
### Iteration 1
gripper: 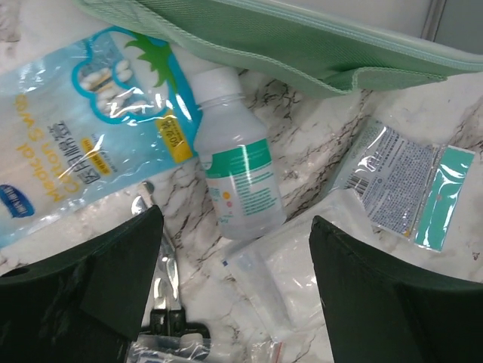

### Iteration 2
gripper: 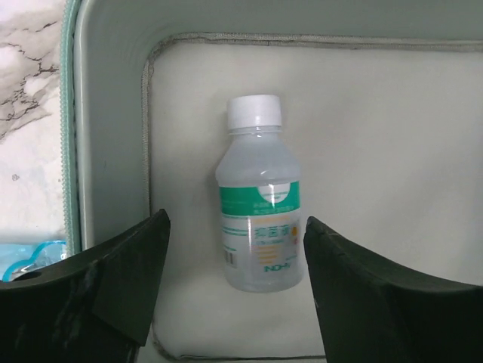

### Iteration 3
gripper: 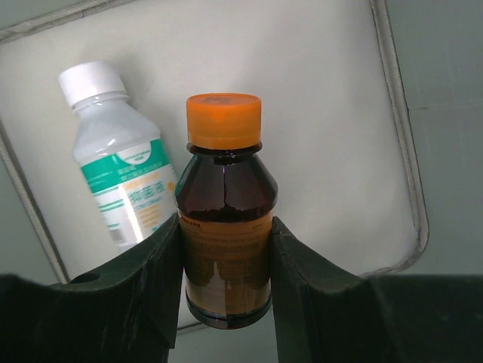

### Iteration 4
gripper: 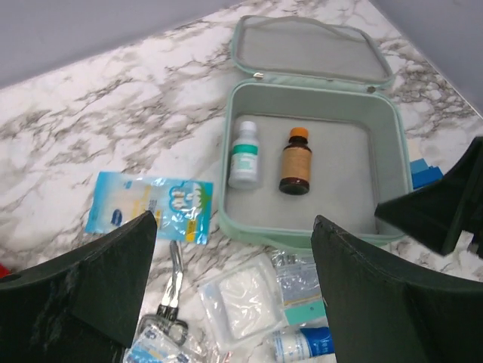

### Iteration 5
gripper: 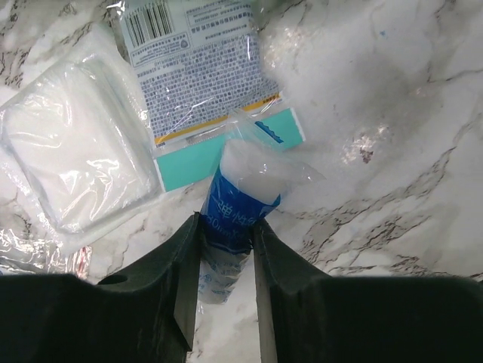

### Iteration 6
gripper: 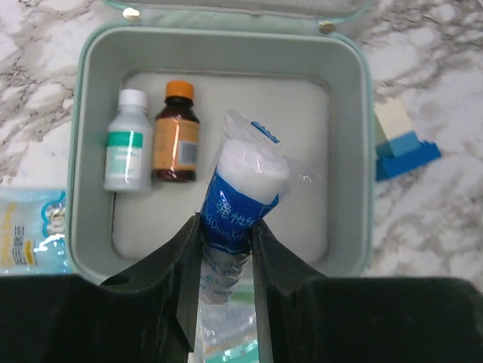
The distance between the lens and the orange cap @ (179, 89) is 11.5 inches.
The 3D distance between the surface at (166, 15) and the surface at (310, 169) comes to 8.2 inches.
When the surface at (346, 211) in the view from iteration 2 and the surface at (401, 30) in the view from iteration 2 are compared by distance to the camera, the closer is the surface at (401, 30) in the view from iteration 2.
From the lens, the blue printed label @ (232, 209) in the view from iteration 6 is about 5.0 inches away.
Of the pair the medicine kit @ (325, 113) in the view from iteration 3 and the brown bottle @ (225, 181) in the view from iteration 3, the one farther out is the medicine kit.
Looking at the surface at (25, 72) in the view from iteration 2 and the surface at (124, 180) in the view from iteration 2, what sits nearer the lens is the surface at (124, 180) in the view from iteration 2.
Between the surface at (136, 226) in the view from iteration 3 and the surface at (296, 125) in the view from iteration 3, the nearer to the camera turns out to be the surface at (136, 226) in the view from iteration 3.
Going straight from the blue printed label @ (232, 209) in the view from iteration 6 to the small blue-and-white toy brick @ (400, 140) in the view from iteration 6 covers 10.1 inches.
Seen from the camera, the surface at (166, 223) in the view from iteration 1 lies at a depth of 8.4 inches.
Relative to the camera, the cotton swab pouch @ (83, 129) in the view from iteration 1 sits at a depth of 7.0 inches.
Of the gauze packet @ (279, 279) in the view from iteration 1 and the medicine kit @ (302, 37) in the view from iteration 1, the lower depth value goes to the medicine kit.
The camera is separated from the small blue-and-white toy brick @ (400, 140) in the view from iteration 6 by 12.2 inches.
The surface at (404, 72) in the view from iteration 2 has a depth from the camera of 7.1 inches.
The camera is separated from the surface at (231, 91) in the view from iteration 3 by 6.9 inches.
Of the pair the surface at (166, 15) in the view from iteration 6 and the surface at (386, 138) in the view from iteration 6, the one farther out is the surface at (386, 138) in the view from iteration 6.
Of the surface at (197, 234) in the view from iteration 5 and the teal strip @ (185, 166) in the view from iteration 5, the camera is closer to the surface at (197, 234) in the view from iteration 5.
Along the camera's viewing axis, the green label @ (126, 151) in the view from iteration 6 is 10.9 inches out.
